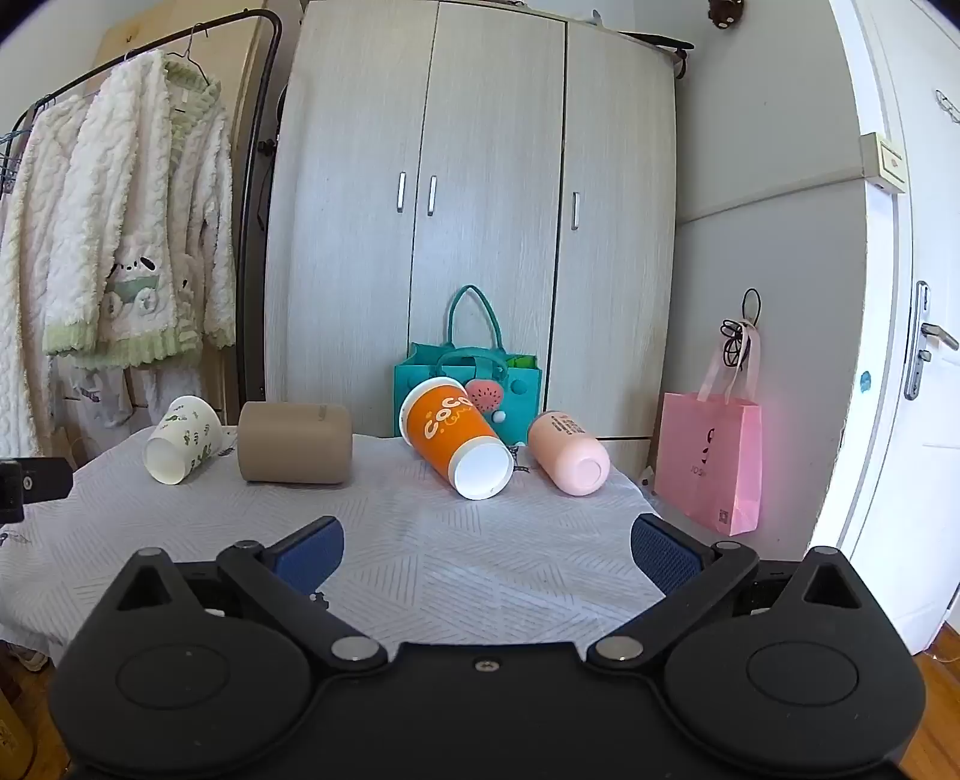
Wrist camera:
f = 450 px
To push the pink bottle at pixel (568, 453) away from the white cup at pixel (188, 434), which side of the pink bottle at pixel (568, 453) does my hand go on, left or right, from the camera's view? Left.
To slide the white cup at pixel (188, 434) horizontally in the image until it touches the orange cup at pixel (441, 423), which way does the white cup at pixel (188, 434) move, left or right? Right.
